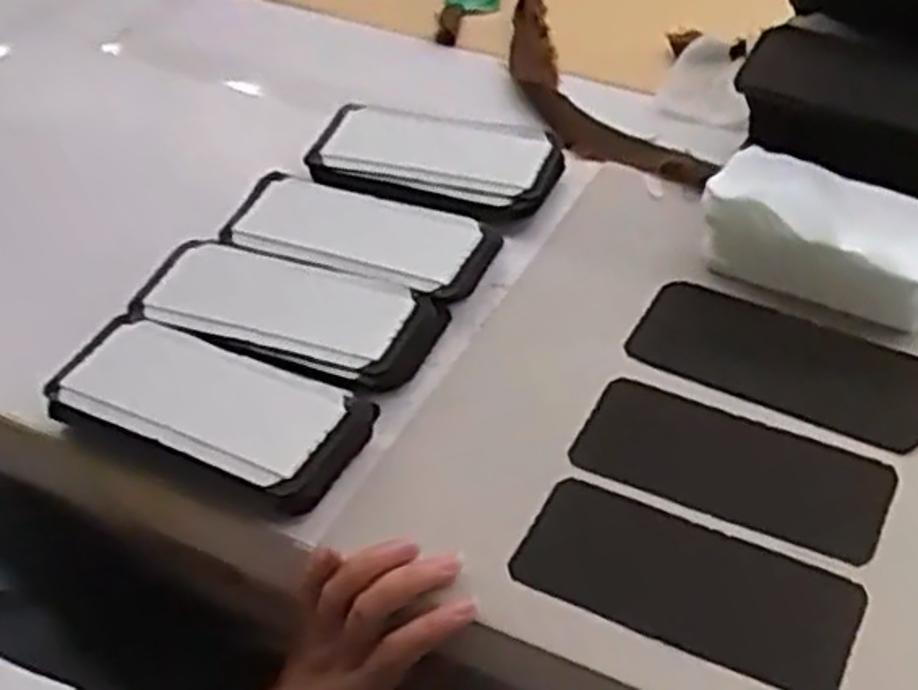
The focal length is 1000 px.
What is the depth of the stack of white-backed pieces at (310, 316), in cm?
58.9
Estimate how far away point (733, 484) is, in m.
0.538
